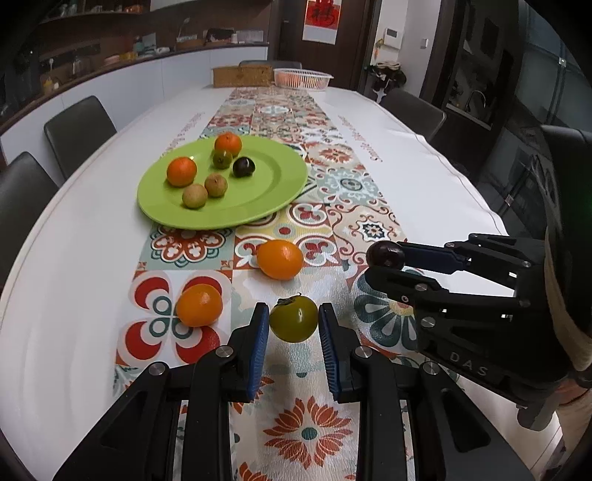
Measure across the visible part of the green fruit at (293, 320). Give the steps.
Real span: about 2.8 cm
Endpoints: (293, 295), (293, 343)
Apparent span = 343 - 295 = 48 px
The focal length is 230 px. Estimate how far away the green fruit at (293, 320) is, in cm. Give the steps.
Depth = focal length * real span / apparent span = 230 * 2.8 / 48 = 13.4 cm
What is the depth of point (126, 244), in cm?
19.8
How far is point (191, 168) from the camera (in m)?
0.248
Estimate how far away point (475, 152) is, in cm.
164.9
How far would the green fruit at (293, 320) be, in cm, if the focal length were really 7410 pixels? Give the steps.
Depth = focal length * real span / apparent span = 7410 * 2.8 / 48 = 432.2 cm
